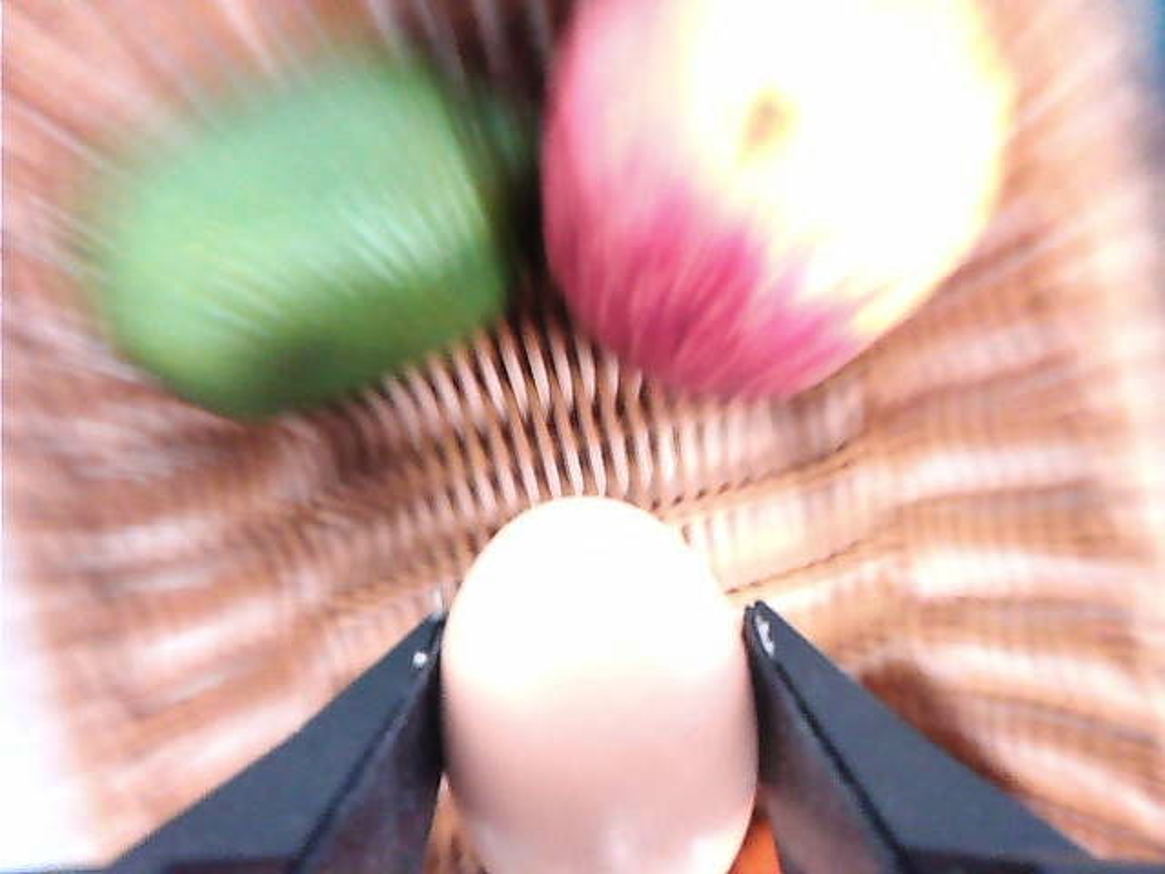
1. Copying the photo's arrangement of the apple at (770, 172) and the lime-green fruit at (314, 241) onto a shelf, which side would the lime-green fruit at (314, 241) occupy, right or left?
left
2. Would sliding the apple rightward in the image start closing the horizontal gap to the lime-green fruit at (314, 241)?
no
